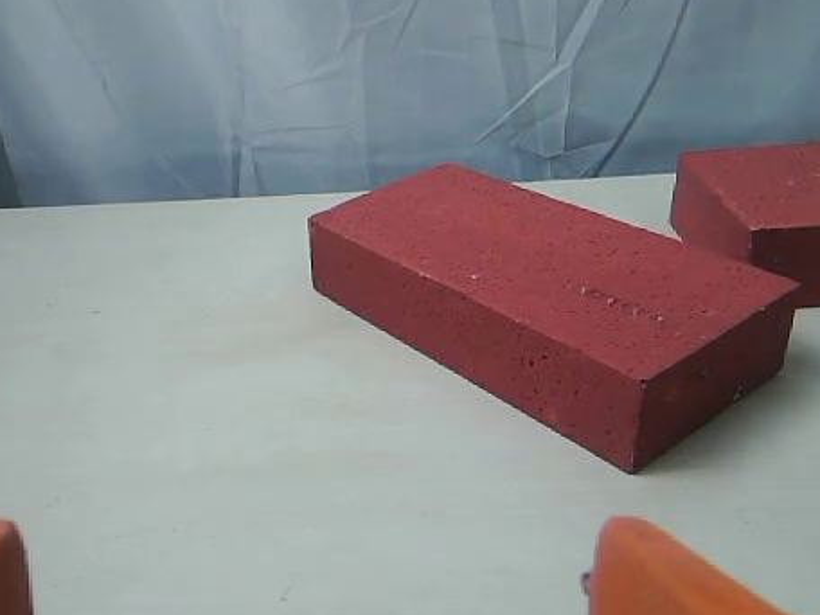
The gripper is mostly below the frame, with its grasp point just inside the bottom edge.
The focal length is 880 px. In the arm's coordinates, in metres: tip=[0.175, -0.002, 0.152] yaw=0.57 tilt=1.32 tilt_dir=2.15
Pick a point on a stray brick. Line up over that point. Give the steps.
Stray brick: pixel (545, 304)
Where the gripper would land: below the picture
Gap right in the picture ≈ 0.113 m
Gap up in the picture ≈ 0.285 m
Picture right, in the arm's axes = (cos(yaw), sin(yaw)) = (cos(0.57), sin(0.57)) = (0.842, 0.540)
Picture up, in the arm's axes = (-sin(yaw), cos(yaw)) = (-0.540, 0.842)
Move = gap right × picture right + gap up × picture up = 0.113 × (0.842, 0.540) + 0.285 × (-0.540, 0.842) = (-0.059, 0.301) m
New position = tip + move = (0.175, -0.002) + (-0.059, 0.301) = (0.116, 0.299) m
Length of the move = √((-0.059)² + 0.301²) = 0.307 m
Lined up already (within 0.02 m)? 0.307 ≥ 0.02, so no
